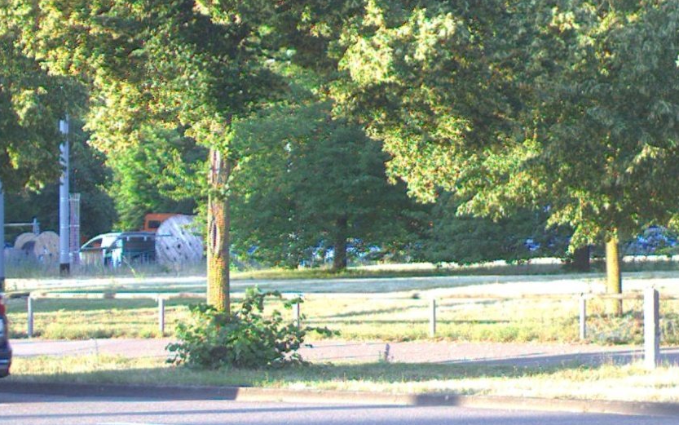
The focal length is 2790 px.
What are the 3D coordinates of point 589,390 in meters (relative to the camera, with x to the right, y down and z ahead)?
(2.54, 1.78, 28.25)

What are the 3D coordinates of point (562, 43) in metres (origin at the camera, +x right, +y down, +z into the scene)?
(2.55, -1.93, 32.03)

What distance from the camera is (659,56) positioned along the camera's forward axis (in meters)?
36.7

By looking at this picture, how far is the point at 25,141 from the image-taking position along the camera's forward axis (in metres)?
45.2

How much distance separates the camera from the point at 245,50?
32936mm

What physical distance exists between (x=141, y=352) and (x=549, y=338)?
554 cm

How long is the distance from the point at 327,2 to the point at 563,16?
9.09ft

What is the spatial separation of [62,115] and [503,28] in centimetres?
1279

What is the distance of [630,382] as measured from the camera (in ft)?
98.8

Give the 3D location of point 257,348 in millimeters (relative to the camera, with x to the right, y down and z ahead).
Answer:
(-960, 1574, 32551)

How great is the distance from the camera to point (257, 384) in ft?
97.8

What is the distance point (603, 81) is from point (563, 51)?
570cm

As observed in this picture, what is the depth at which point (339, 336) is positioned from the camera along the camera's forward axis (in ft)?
130

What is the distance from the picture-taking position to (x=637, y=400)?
87.0 ft

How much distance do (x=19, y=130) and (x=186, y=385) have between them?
14.9 m

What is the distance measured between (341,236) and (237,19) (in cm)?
4525

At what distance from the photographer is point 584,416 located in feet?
83.6

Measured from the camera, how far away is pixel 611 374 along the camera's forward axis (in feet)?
101
